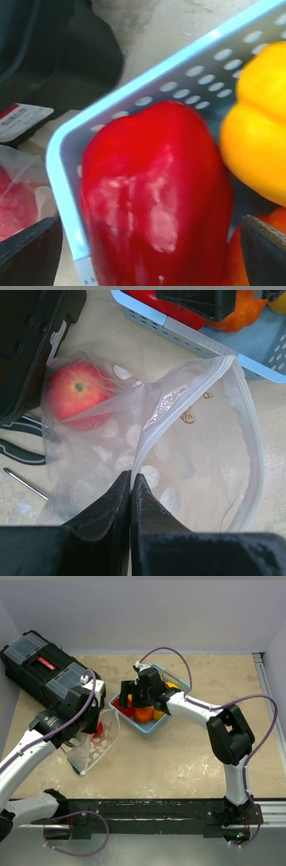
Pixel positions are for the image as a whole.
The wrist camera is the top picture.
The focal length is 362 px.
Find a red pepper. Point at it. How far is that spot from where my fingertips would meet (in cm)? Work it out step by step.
Where the fingertips would meet: pixel (147, 223), depth ≈ 14.6 cm
Red pepper: pixel (155, 205), depth ≈ 14.4 cm
Forward = object depth - fingertip depth = 14.4 - 14.6 = -0.2 cm
Right of the fingertips ≈ 0.3 cm
Down from the fingertips ≈ -0.8 cm
Straight-line distance = sqrt(forward^2 + right^2 + down^2) = sqrt((-0.2)^2 + 0.3^2 + (-0.8)^2) = 0.9 cm
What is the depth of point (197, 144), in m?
0.156
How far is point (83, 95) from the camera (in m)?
0.257
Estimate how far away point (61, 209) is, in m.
0.180
